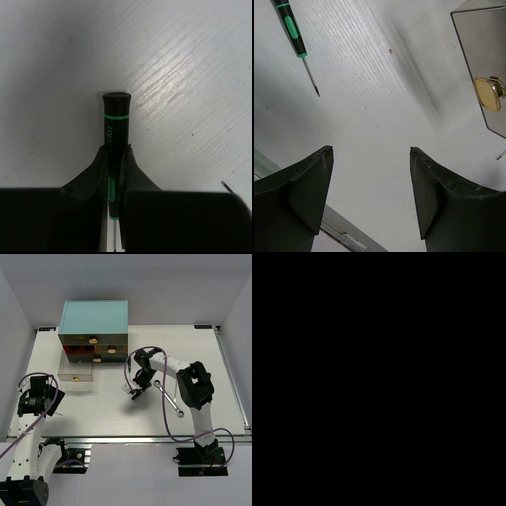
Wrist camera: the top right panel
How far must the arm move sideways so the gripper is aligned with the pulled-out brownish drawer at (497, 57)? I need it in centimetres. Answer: Around 10.7 cm to the right.
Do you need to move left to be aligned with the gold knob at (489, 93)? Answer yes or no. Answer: no
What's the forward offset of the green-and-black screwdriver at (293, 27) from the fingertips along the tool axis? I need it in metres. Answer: 0.126 m in the pointing direction.
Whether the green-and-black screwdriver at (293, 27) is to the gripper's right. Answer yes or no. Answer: no
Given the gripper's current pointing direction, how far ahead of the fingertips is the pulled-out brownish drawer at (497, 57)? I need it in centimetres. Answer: Still 7.6 cm.
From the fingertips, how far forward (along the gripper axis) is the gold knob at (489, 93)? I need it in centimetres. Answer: Close to 6.8 cm.
